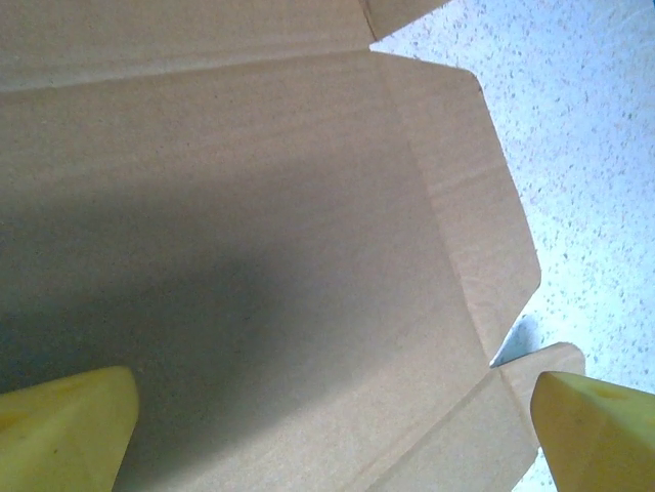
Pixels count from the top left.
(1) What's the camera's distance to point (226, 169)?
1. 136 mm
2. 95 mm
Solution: 1
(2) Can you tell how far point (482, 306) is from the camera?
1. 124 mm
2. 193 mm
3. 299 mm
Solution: 2
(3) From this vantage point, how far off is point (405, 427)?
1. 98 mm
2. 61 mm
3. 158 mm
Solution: 3
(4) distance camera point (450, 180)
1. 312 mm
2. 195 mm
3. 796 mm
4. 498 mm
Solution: 2
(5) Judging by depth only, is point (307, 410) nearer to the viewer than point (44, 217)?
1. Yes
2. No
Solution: 2
